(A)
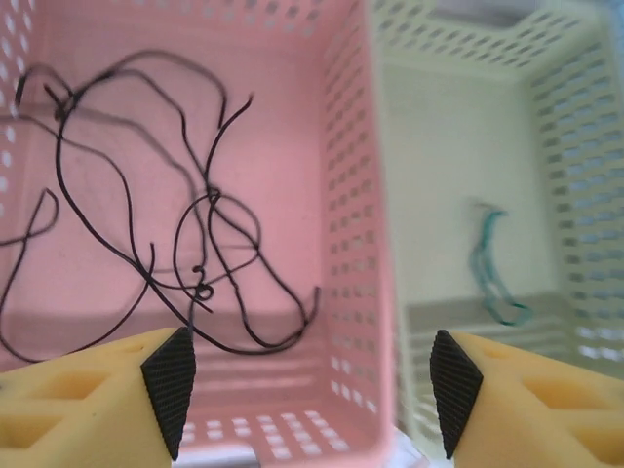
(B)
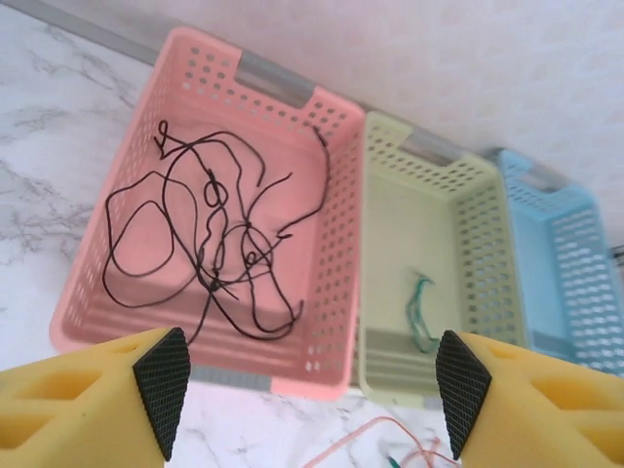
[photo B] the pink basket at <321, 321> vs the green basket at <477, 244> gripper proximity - the pink basket
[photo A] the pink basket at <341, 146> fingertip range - 18.0 cm
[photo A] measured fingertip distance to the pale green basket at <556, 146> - 33.0 cm
